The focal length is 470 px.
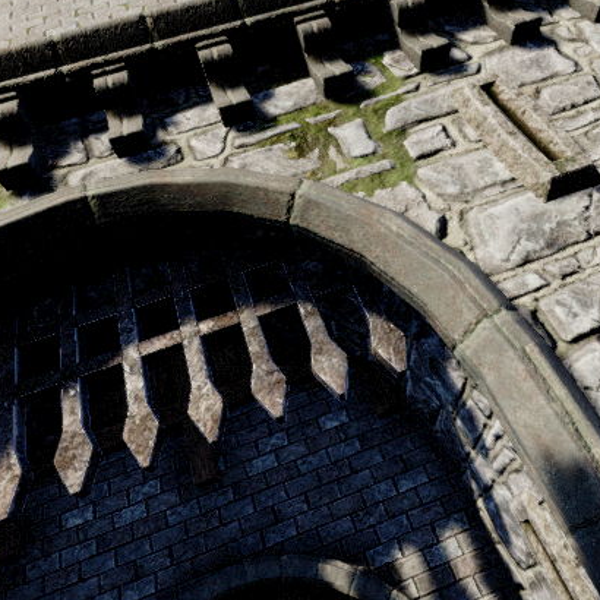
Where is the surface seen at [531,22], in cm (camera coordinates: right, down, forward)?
(231, -274, 451)

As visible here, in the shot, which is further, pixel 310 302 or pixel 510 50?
pixel 510 50

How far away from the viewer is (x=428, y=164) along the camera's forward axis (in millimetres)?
3865

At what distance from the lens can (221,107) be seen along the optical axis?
4337 millimetres

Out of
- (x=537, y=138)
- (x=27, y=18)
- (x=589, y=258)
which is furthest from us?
(x=27, y=18)

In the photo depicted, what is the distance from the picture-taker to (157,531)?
500 centimetres

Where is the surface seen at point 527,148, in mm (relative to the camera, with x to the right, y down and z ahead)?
(1827, -1205, 3625)

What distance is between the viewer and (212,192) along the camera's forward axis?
3.76m

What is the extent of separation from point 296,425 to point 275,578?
1.57m

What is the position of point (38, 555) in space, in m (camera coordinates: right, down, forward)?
(-2.69, 2.67, 5.06)

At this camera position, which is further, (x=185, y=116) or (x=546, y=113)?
(x=185, y=116)

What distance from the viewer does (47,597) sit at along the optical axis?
4819 millimetres

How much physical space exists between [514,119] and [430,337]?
202 centimetres

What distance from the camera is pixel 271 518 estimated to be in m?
4.89

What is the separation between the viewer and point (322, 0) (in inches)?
186

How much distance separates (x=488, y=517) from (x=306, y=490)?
1.85 m

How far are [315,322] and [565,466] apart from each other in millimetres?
2117

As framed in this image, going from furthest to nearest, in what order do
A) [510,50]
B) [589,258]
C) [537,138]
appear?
[510,50] > [537,138] > [589,258]

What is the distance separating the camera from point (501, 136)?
3781 mm

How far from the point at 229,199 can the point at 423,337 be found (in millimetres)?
2010

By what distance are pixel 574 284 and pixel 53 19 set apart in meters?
5.51

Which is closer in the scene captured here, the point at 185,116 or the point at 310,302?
the point at 310,302

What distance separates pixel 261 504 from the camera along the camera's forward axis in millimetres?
4985
